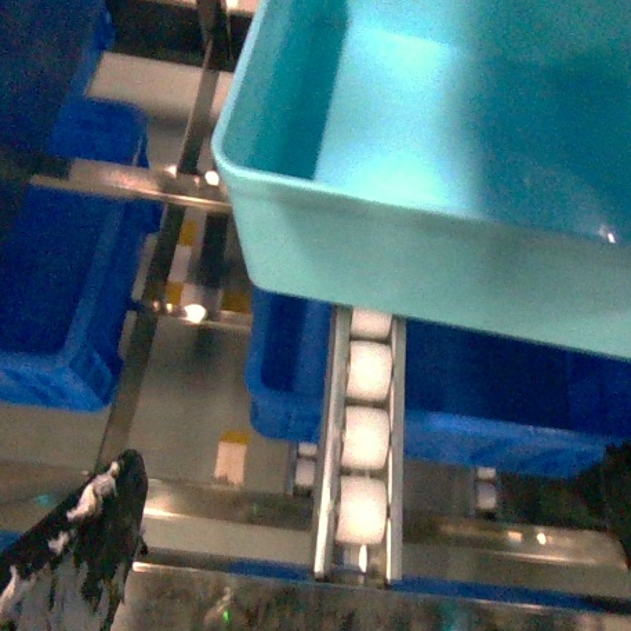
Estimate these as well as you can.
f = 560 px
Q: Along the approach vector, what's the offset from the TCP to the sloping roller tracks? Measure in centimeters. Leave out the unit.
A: 12.7
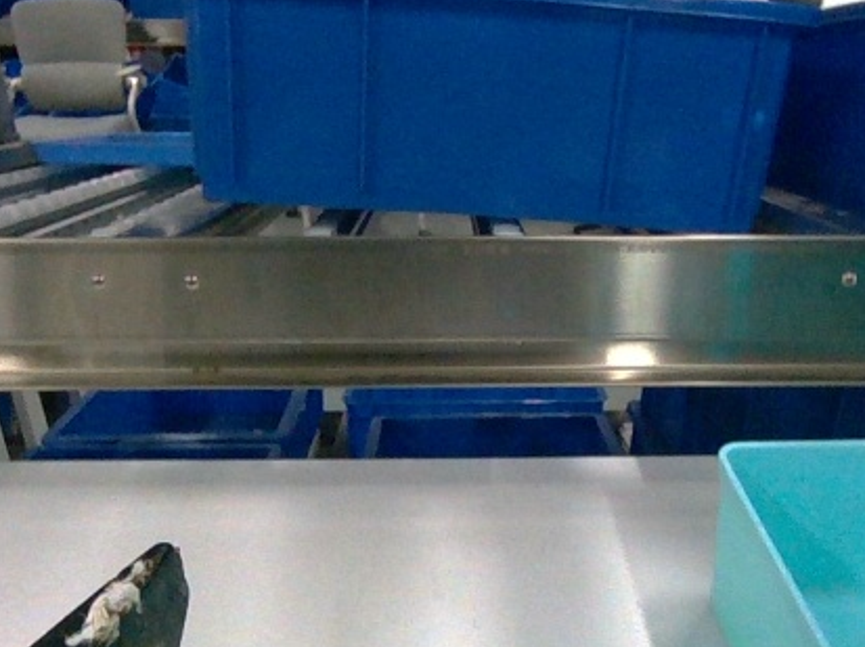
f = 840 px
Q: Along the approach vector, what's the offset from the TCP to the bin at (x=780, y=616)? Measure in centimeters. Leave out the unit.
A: 19.0
